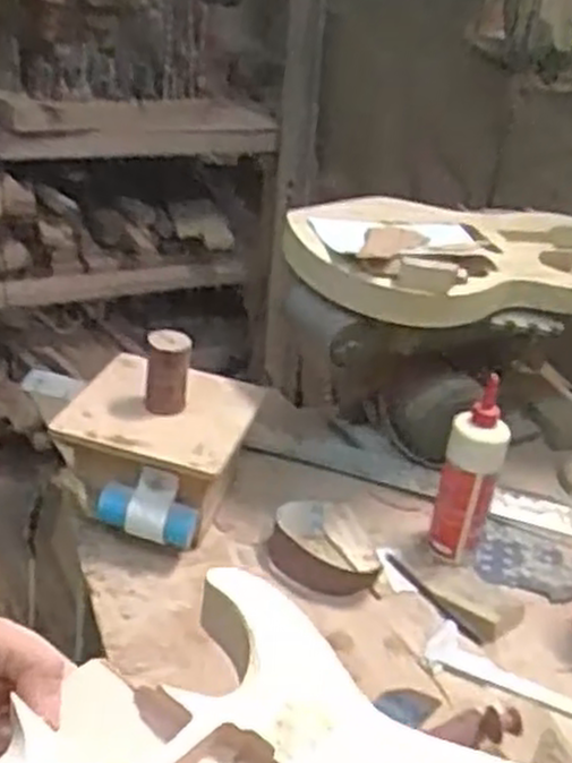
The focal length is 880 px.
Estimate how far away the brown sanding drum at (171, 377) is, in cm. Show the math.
Edge pixels: (170, 329), (167, 415)
Real size ≈ 10.1 cm
Apparent size = sqrt((170 - 167)^2 + (415 - 329)^2) = 86 px
Distance from the camera = focal length * real size / apparent size = 880 * 10.1 / 86 = 103.3 cm
